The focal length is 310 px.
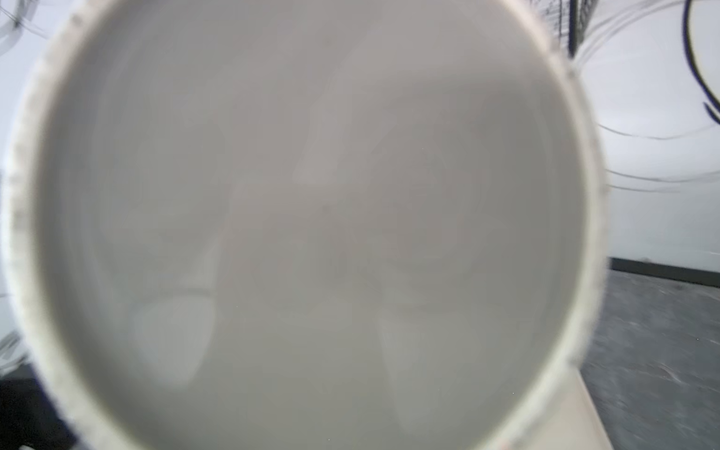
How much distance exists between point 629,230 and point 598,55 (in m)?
0.210

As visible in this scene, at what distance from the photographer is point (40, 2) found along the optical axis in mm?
469

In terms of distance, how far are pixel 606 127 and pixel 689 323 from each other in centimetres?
20.5

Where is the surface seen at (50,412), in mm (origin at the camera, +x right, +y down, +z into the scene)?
(-205, 116, 185)

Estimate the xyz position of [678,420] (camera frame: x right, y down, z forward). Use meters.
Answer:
(0.273, 0.158, 0.304)

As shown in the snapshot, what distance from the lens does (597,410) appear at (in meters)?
0.325

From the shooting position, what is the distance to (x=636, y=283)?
1.326 feet

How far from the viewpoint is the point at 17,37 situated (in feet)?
1.481

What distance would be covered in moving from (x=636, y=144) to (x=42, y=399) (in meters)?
0.574

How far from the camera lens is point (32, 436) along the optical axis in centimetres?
18.4

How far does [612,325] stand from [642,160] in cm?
17.4

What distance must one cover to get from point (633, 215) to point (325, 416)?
0.483 meters

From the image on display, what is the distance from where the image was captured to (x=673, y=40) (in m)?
0.312

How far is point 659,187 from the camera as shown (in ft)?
1.268

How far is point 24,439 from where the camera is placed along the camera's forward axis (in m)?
0.184

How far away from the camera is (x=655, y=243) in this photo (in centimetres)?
42.2

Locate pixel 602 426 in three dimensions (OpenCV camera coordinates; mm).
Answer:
(219, 173, 314)

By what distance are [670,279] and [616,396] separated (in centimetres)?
16.6

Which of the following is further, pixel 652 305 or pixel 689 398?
pixel 652 305
